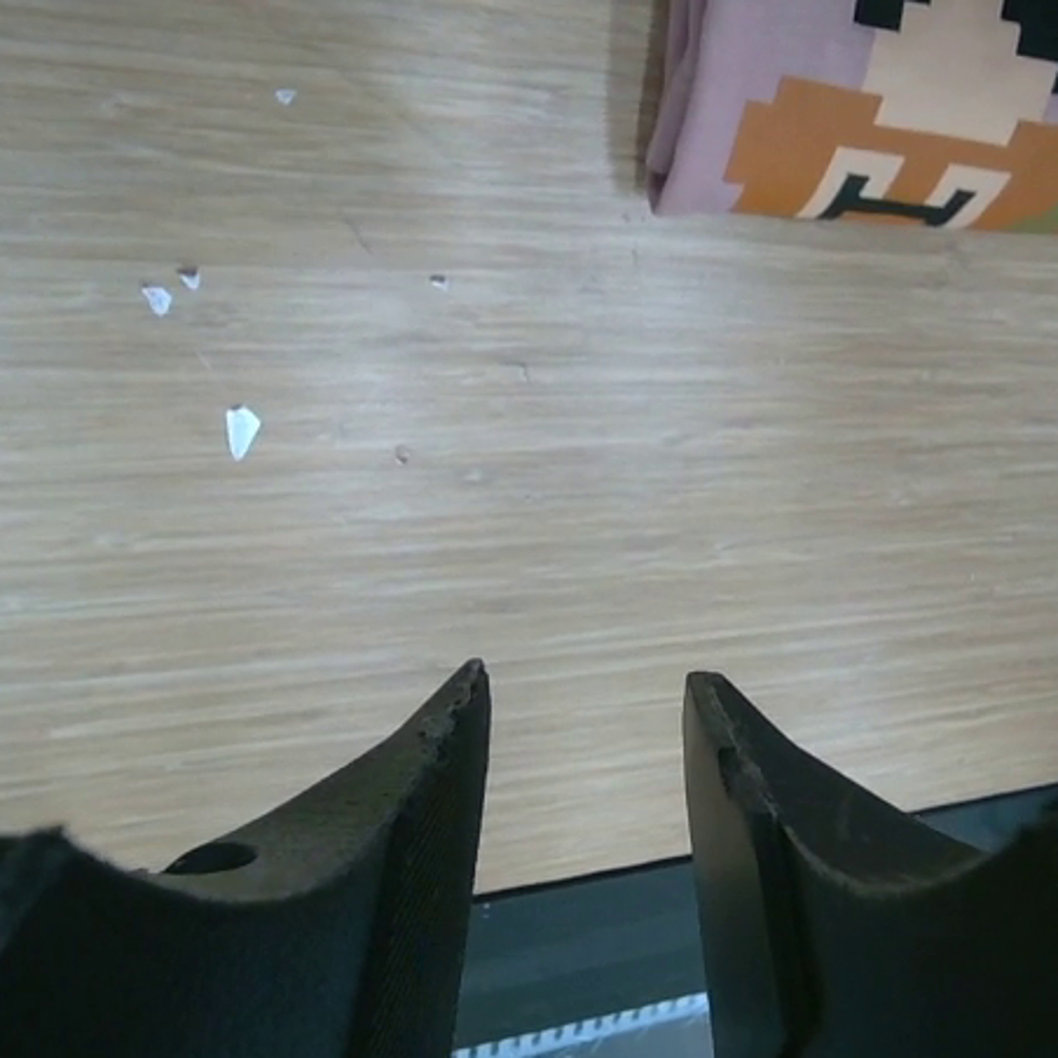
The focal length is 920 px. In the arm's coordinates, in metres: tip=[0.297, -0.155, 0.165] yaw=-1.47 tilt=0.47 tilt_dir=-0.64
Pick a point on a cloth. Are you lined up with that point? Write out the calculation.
Cloth: pixel (981, 115)
Going straight down, the gripper lands at: (427, 376)
Gap right in the picture: about 0.145 m
Gap up in the picture: about 0.072 m
Picture right, in the arm's axes = (cos(yaw), sin(yaw)) = (cos(-1.47), sin(-1.47)) = (0.101, -0.995)
Picture up, in the arm's axes = (-sin(yaw), cos(yaw)) = (0.995, 0.101)
Move = gap right * picture right + gap up * picture up = 0.145 * (0.101, -0.995) + 0.072 * (0.995, 0.101) = (0.086, -0.137) m
Target = tip + move = (0.297, -0.155) + (0.086, -0.137) = (0.383, -0.292) m
Length of the move = sqrt(0.086^2 + (-0.137)^2) = 0.162 m
Lined up (within 0.02 m)? 0.162 >= 0.02, so no
